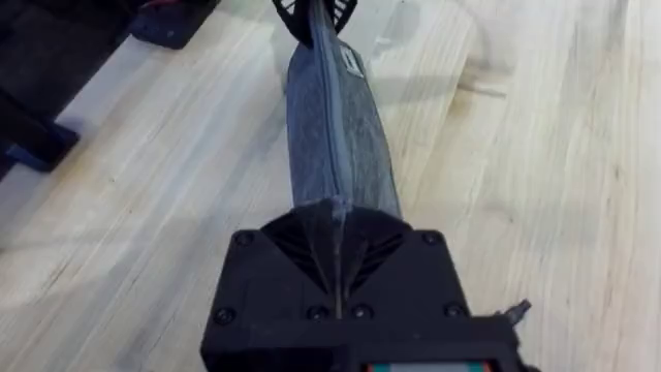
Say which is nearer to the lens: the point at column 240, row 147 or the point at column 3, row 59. The point at column 240, row 147
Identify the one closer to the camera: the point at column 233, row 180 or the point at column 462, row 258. The point at column 462, row 258
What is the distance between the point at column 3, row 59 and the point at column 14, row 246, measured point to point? Around 74.9in
